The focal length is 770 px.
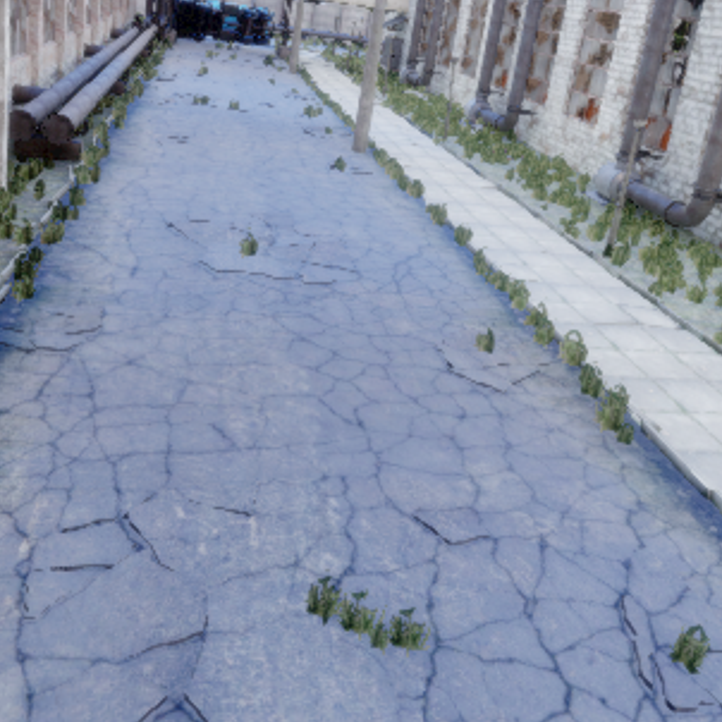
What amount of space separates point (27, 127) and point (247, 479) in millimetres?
13095

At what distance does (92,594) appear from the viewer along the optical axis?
273 inches

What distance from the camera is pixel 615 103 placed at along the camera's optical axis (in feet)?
82.9

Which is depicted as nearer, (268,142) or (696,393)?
(696,393)

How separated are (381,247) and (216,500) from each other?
9.25 metres

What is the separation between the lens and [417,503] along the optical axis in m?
8.68

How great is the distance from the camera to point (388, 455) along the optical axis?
941 centimetres

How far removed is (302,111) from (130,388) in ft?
80.2

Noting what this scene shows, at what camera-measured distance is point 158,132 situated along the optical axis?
23.6m

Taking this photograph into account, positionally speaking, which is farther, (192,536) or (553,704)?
(192,536)

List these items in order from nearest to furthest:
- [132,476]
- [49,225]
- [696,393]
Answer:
[132,476] → [696,393] → [49,225]

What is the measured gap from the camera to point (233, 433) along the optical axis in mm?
9333

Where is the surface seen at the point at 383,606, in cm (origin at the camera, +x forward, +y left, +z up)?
(732, -21, -207)

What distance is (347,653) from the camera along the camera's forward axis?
6792 millimetres

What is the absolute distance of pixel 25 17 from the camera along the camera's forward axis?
2170 centimetres

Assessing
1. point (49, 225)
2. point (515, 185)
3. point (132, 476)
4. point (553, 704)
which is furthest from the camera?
point (515, 185)

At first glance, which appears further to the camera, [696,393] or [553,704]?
[696,393]

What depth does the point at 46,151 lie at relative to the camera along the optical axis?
18632 millimetres

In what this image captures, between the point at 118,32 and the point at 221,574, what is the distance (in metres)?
41.4

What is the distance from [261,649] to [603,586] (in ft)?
11.2

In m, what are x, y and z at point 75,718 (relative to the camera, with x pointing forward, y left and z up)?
(5.96, 1.99, -2.40)

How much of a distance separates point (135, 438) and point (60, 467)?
0.88 m

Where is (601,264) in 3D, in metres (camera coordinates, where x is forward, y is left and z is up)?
(17.46, -5.54, 2.34)
